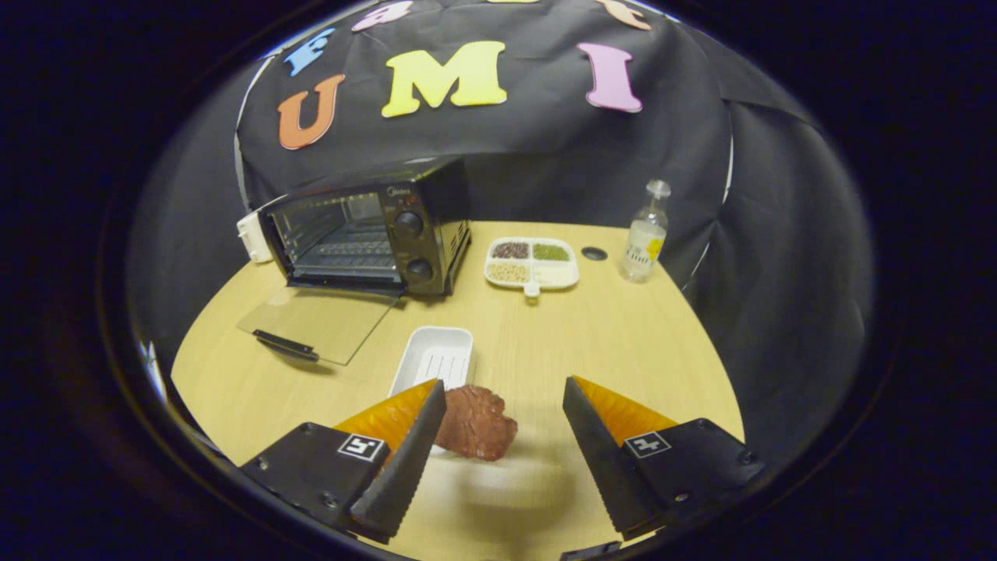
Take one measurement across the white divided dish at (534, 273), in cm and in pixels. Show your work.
Actual size ≈ 15.6 cm
Edge pixels: (484, 266), (577, 268)
Size in the image = √((577 − 484)² + (268 − 266)²) = 93 px
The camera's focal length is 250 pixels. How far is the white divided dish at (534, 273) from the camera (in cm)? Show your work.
Distance from the camera = focal length × actual size / size in the image = 250 × 15.6 / 93 = 41.9 cm
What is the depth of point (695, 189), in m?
0.554
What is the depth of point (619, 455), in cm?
6.1
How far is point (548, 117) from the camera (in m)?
0.492
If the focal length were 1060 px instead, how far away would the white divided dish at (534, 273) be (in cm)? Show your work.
Distance from the camera = focal length × actual size / size in the image = 1060 × 15.6 / 93 = 177.8 cm
